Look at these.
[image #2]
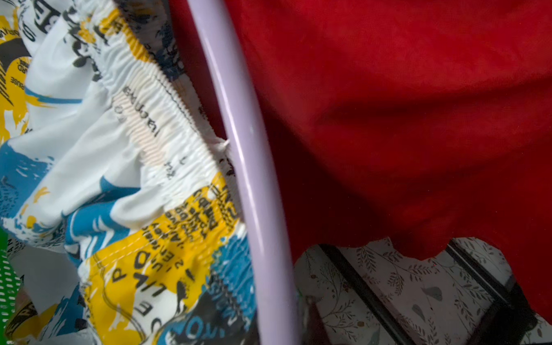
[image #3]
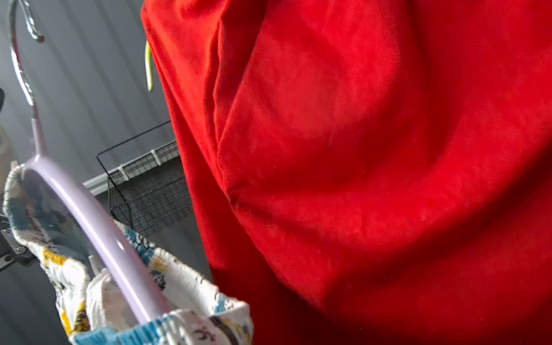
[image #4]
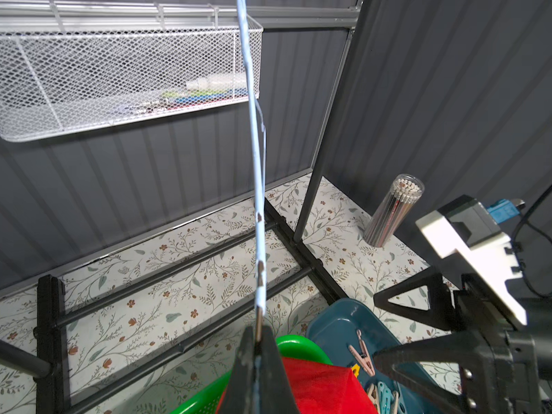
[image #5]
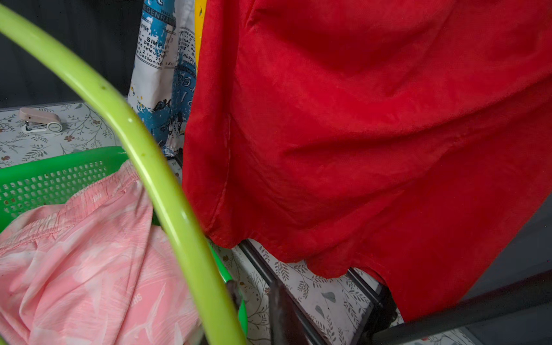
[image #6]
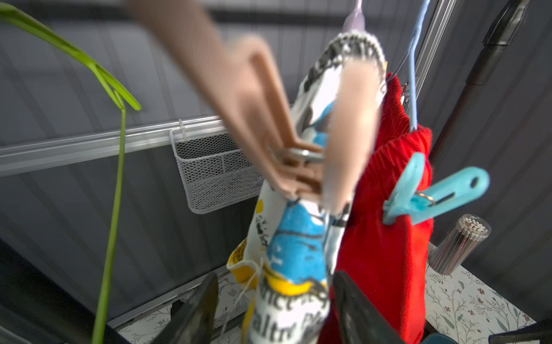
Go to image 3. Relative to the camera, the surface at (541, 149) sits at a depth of 17.3 centimetres.
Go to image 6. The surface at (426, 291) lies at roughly 58.6 centimetres from the camera.
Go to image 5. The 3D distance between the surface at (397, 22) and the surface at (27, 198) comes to 50.3 centimetres.
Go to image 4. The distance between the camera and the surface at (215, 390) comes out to 33.9 centimetres.
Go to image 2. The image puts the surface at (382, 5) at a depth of 14.1 centimetres.
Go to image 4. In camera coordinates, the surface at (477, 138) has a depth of 54.8 centimetres.
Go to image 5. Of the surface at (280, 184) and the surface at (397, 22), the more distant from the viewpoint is the surface at (280, 184).
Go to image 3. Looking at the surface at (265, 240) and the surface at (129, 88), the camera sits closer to the surface at (265, 240).
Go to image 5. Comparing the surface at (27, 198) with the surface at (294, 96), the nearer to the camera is the surface at (294, 96).
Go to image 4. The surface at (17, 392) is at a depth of 35.9 centimetres.
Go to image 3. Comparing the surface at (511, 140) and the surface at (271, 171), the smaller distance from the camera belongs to the surface at (511, 140).
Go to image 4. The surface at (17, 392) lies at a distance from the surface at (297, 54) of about 86.2 centimetres.
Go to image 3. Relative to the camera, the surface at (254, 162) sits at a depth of 23.8 centimetres.
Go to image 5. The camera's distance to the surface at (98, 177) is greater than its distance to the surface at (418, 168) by 8.8 centimetres.
